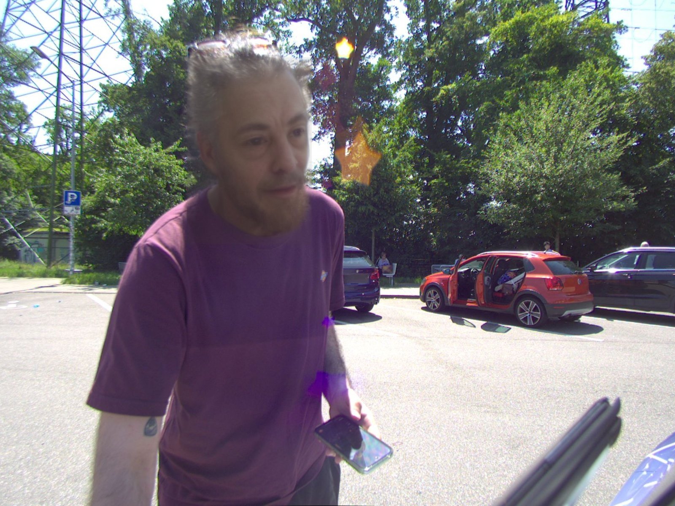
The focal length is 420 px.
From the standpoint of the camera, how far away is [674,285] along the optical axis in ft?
28.2

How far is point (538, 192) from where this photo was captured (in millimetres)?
15939

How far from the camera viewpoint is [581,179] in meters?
15.7

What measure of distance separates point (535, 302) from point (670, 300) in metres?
3.14

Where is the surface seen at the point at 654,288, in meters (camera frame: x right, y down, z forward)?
(7.19, 0.72, 8.87)

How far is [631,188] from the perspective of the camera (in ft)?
64.9

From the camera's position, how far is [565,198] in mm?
16319

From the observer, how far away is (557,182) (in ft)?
52.2

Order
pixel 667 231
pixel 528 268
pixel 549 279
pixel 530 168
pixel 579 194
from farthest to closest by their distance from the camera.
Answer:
pixel 667 231 → pixel 579 194 → pixel 530 168 → pixel 528 268 → pixel 549 279

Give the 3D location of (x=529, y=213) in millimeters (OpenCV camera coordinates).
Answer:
(8822, -1575, 17394)

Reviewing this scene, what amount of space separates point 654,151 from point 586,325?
18.2 metres

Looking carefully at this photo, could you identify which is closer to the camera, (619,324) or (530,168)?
(619,324)

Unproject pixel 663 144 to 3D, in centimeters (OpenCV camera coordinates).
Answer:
(1741, -527, 2081)

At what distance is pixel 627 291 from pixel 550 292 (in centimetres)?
278

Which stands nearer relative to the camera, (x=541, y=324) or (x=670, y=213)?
(x=541, y=324)

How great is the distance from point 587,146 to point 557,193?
11.0 ft

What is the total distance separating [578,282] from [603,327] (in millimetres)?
932

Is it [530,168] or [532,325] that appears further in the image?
[530,168]

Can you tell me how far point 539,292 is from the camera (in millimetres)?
8182

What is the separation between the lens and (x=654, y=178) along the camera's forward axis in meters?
19.5

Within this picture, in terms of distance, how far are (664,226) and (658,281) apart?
13743 mm

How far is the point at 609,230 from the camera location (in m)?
20.8

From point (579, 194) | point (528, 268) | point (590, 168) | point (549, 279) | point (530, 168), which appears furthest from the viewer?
point (579, 194)
